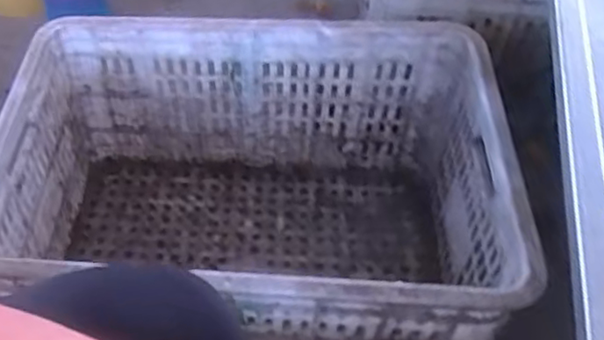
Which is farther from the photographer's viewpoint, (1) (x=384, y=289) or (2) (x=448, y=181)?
(2) (x=448, y=181)

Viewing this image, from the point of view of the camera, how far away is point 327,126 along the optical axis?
3.052ft

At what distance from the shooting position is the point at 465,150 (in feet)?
2.59

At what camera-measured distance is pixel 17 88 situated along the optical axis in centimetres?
69.1

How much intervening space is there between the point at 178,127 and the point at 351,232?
287 millimetres

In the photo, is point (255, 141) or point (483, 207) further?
point (255, 141)

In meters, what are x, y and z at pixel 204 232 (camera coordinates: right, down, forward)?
(-0.140, 0.088, 0.919)

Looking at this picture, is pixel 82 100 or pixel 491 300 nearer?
pixel 491 300

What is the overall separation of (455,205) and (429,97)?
14.7cm

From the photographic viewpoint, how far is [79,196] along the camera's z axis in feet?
3.00

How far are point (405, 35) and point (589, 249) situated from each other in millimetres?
430

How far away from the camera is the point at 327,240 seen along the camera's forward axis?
923 millimetres

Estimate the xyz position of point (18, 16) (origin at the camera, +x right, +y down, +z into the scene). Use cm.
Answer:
(-58.4, -31.7, 126.4)

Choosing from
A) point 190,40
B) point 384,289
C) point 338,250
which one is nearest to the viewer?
point 384,289

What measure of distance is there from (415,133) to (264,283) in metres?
0.44

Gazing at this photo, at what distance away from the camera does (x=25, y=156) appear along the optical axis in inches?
28.38

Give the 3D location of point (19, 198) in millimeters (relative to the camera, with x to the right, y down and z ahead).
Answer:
(-322, 34, 709)

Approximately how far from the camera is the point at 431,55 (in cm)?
82.1

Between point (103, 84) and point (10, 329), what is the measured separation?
2.058 feet

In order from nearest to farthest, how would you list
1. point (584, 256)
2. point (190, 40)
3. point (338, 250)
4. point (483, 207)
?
point (584, 256), point (483, 207), point (190, 40), point (338, 250)

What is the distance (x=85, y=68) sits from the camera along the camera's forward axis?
2.760 feet

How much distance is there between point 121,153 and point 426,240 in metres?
0.46

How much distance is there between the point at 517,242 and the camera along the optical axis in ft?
2.07
